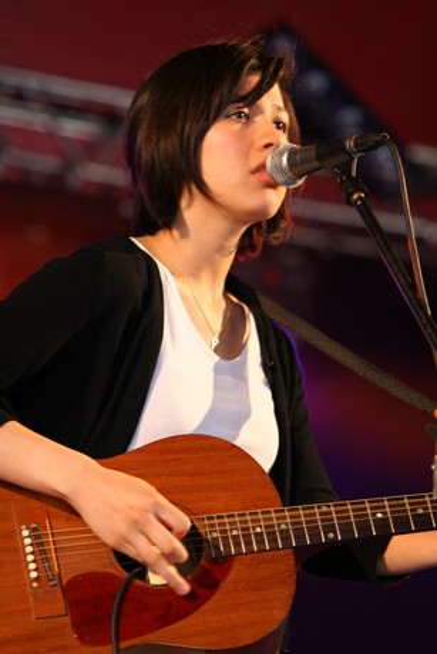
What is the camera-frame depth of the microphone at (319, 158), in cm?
458.2
